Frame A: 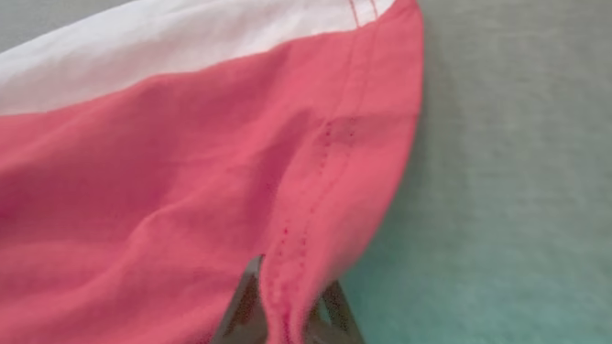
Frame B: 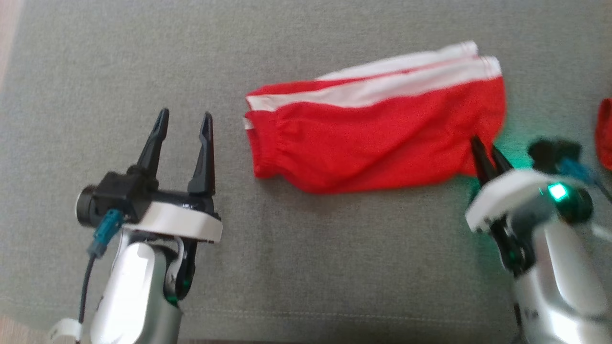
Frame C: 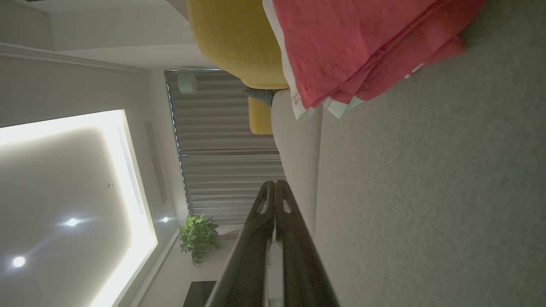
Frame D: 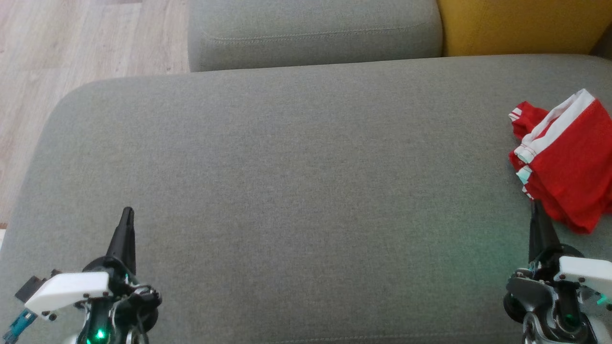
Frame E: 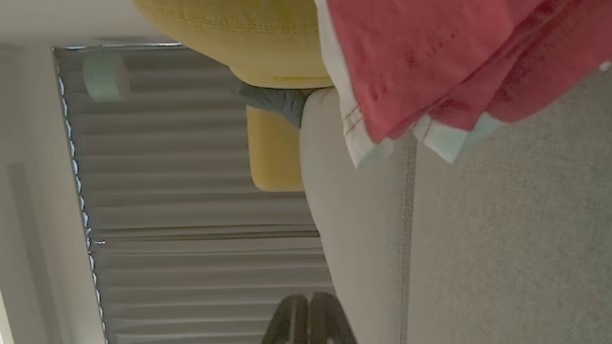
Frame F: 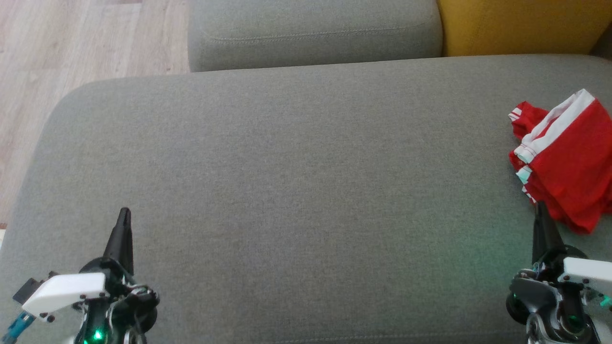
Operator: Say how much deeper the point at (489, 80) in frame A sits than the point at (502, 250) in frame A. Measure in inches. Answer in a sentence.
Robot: The gap is 1in.
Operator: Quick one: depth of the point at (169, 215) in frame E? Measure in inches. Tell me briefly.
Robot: Close to 157in.
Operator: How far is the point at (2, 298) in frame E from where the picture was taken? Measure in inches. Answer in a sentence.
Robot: Its depth is about 122in.
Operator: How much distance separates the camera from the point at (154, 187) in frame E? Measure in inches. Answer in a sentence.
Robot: Its depth is about 156in.
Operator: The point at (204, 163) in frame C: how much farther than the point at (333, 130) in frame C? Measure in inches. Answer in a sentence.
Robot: The point at (204, 163) in frame C is farther by 148in.
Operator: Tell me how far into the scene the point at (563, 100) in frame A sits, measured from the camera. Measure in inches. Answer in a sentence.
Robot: The point at (563, 100) in frame A sits about 5in away.
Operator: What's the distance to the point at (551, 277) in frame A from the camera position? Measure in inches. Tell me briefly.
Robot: About 4in.
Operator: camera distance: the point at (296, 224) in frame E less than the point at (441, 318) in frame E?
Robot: no
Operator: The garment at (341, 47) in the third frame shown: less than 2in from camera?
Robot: no
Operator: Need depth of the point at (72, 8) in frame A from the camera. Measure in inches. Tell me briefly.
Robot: Maybe 8in.
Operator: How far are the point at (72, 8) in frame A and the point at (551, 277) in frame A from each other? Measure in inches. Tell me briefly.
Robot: Looks like 8in.
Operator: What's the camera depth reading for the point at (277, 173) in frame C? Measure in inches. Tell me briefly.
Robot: About 162in.
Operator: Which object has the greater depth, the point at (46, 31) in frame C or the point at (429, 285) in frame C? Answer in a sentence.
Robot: I think the point at (46, 31) in frame C.
